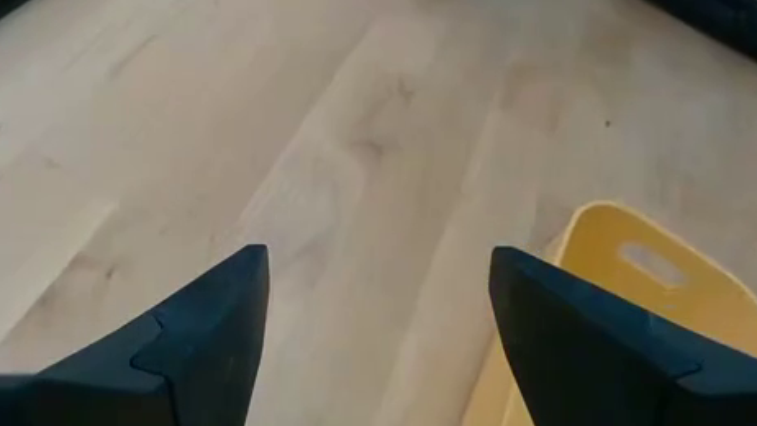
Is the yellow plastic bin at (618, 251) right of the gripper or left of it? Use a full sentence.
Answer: Horizontally, the yellow plastic bin is offset from the gripper to the right.
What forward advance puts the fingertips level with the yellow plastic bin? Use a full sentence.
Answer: The approach depth from the fingertips to the yellow plastic bin is about 13.0 cm.
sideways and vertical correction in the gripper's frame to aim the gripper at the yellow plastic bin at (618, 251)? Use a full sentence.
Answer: To center the yellow plastic bin at (618, 251) on the tool axis, the gripper moves 12.7 cm right and 6.0 cm down.
